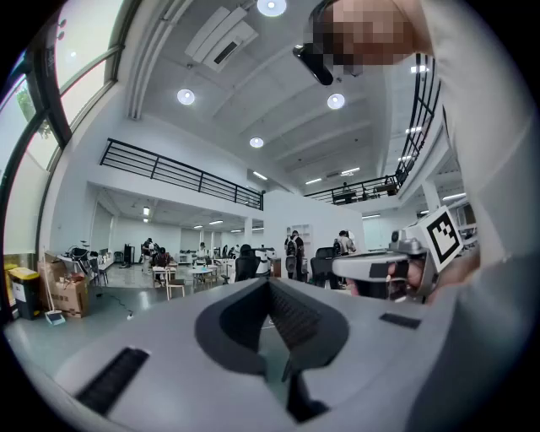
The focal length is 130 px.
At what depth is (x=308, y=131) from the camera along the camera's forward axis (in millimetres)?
5202

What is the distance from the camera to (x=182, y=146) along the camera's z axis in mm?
3629

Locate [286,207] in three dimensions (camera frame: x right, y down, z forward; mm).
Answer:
(740, -351, 5286)

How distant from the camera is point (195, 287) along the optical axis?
3046mm

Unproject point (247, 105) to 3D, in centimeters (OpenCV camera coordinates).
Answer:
(-81.3, -425.9, 395.1)

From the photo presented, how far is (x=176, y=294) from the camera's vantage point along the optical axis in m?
2.36

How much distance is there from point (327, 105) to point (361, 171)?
5.98 metres

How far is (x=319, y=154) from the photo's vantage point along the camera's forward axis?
6.71 m

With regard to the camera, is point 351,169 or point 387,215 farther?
point 351,169

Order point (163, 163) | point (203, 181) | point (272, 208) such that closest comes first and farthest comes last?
point (163, 163)
point (203, 181)
point (272, 208)

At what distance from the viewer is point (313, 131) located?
5181 mm

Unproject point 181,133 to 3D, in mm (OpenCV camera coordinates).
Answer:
(-3123, -2945, 3575)

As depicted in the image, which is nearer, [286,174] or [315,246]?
[315,246]

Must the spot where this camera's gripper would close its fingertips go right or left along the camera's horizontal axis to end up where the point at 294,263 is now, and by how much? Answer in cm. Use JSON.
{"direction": "right", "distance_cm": 78.7}

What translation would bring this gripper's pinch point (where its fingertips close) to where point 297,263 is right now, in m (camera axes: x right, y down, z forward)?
(0.886, 1.457, 3.672)

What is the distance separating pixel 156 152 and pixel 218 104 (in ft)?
9.43

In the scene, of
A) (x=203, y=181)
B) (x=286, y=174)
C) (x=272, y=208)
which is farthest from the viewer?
(x=286, y=174)

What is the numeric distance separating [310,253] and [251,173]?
5950 mm

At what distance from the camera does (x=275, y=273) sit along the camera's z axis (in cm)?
448.0

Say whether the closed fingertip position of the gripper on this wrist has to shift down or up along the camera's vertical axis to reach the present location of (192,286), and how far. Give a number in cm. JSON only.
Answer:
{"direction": "down", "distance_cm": 200.8}

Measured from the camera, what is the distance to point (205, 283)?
11.465ft

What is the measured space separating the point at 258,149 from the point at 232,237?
18.438 feet

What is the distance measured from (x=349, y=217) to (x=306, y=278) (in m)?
2.46

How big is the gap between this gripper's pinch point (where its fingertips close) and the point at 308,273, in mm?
4416

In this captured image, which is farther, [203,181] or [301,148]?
[301,148]

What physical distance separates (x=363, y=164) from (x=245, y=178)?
25.140ft

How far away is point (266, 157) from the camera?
6986 mm
